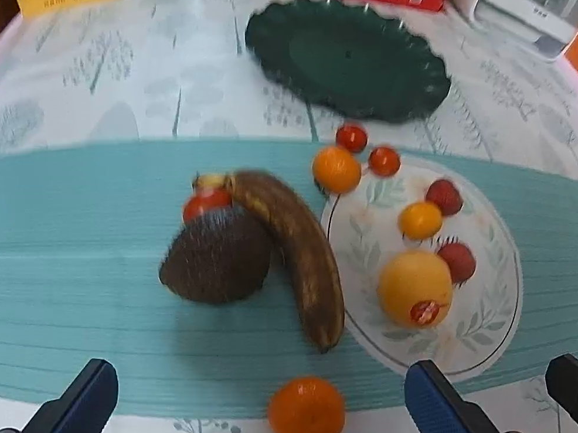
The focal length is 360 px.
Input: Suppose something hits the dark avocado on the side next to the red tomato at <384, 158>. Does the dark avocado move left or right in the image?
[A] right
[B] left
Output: B
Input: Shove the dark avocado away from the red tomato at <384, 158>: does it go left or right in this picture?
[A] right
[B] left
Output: B
